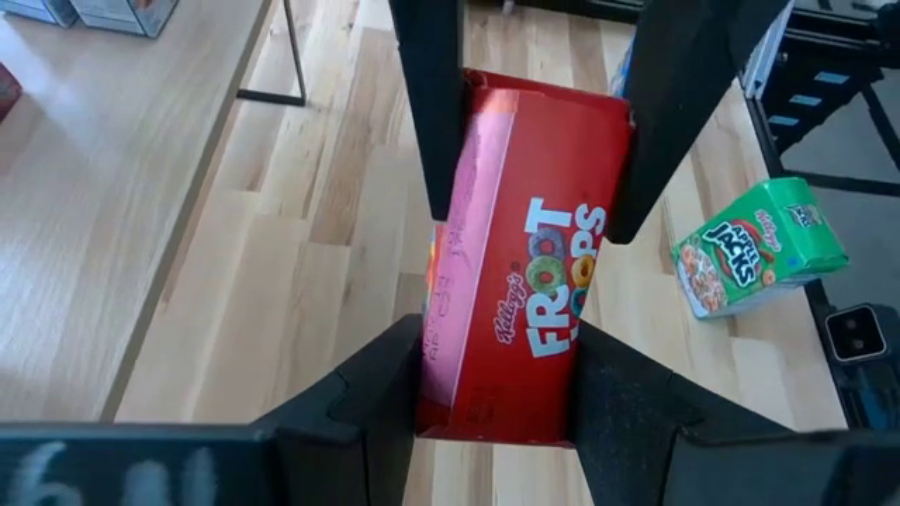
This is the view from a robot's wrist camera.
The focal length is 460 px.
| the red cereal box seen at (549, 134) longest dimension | 67 mm |
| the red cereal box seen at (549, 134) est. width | 30 mm |
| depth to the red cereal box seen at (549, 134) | 82 mm |
